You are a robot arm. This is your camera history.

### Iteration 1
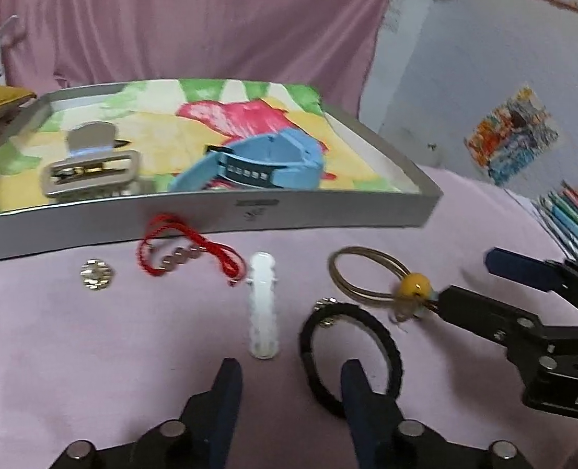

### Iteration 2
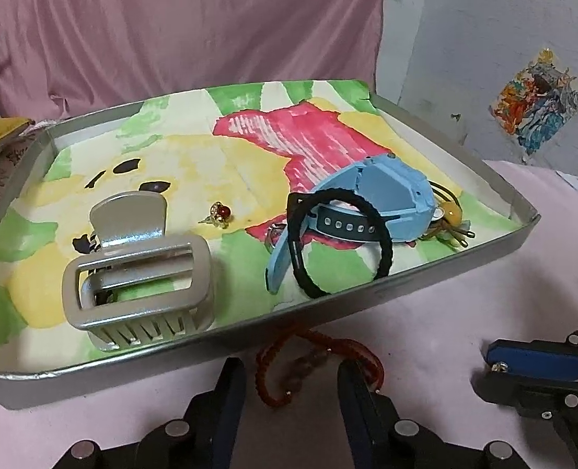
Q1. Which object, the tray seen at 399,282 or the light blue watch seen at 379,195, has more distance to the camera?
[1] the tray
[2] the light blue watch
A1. 2

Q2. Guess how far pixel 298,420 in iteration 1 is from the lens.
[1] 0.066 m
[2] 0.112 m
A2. 2

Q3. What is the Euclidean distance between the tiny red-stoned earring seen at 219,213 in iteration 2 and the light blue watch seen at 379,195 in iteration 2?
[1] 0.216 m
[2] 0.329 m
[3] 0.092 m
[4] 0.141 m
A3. 3

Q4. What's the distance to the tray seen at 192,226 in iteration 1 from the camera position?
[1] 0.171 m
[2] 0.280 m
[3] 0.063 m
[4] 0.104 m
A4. 1

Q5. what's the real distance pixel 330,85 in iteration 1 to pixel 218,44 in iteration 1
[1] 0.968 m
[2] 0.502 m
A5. 2

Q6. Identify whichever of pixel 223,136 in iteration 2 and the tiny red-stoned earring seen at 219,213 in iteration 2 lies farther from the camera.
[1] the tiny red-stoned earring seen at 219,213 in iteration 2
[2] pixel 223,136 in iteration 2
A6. 2

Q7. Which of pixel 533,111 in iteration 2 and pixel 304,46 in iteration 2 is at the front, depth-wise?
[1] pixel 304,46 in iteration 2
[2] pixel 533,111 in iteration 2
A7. 2

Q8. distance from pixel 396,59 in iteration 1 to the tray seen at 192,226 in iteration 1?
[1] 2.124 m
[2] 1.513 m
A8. 2

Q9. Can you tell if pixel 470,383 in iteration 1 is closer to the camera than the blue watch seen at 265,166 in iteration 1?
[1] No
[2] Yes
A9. 2

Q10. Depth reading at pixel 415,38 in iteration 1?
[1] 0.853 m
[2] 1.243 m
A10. 2

